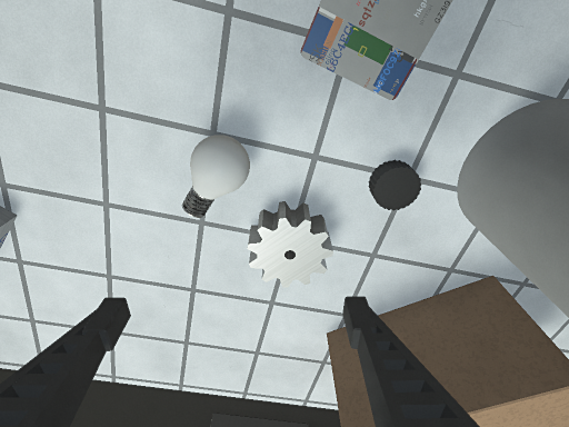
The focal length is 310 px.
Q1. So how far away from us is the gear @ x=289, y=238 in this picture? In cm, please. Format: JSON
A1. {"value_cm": 17.8}

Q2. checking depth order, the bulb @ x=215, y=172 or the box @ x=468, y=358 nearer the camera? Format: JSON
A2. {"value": "bulb"}

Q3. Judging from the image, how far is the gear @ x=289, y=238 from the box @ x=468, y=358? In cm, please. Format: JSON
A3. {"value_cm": 12.6}

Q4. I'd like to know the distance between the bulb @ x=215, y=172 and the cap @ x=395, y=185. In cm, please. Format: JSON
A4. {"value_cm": 9.7}

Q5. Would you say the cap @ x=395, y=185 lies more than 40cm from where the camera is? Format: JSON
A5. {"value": false}

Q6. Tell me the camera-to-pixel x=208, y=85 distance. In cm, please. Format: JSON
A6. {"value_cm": 15.7}

